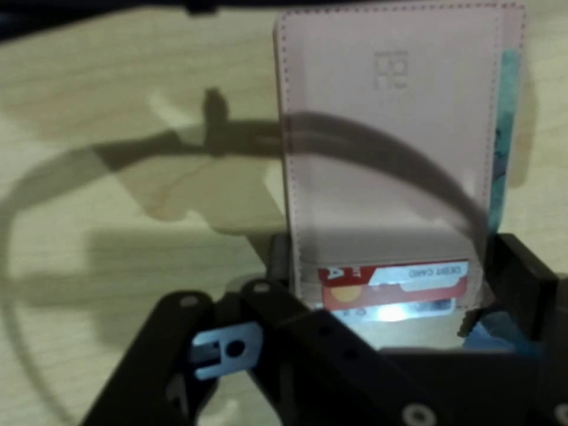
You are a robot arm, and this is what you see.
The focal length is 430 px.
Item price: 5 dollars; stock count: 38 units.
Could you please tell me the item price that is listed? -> 5 dollars
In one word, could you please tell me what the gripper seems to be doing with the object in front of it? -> Grasping
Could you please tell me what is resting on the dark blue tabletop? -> The tabletop is actually a pale, light wood colour, and a pinkish card holder is on it.
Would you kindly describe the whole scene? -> A black gripper with some blue parts reaches in from the bottom of the view toward a pale pink, stitched card holder with cards showing in it. The surface beneath is light wood, and a curved shadow falls across it and the holder.
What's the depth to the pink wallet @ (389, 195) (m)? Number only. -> 0.142
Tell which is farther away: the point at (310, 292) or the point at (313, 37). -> point at (310, 292)
